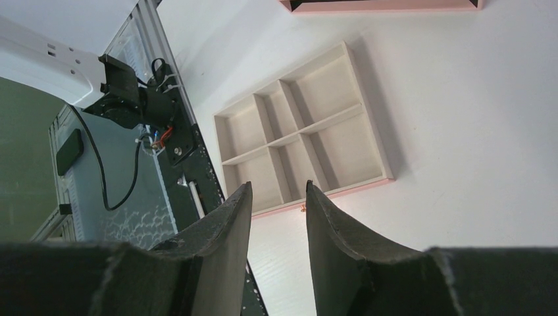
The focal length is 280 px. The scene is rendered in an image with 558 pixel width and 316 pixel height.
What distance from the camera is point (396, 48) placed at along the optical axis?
31.5cm

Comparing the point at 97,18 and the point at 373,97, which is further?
the point at 97,18

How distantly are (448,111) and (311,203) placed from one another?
23.3cm

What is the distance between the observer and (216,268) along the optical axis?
0.213ft

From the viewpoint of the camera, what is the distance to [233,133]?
435 millimetres

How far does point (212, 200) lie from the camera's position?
1.494ft

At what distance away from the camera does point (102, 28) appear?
0.660 metres

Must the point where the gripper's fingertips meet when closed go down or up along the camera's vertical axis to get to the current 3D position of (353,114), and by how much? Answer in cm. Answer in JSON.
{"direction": "up", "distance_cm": 6.7}

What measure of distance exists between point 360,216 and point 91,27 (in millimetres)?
722

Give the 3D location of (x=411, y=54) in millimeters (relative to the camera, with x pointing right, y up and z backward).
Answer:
(141, 112, -306)

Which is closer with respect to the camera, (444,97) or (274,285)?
(444,97)

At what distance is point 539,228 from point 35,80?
0.545 m

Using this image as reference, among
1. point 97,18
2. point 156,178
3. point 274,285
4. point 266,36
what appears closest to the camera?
point 274,285

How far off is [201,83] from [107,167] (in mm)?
336

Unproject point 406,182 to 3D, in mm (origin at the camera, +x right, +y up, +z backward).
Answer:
(132, -25, -298)

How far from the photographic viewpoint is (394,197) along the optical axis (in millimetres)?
304

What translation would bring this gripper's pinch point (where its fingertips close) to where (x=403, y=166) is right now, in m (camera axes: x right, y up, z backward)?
(0.131, 0.008, -0.152)

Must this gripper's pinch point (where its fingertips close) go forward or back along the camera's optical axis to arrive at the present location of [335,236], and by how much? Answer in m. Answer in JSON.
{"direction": "back", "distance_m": 0.067}

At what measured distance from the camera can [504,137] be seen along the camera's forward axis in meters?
0.255

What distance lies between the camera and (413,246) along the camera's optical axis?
289 mm

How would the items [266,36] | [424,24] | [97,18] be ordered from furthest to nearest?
[97,18] > [266,36] > [424,24]

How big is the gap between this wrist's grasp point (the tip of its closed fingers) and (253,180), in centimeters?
26.0

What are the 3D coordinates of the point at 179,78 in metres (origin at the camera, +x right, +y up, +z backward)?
(-0.191, 0.149, -0.530)

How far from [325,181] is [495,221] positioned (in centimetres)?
16.8

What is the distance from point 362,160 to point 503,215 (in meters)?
0.137

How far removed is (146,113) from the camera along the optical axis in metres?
0.466

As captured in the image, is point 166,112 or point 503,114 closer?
point 503,114
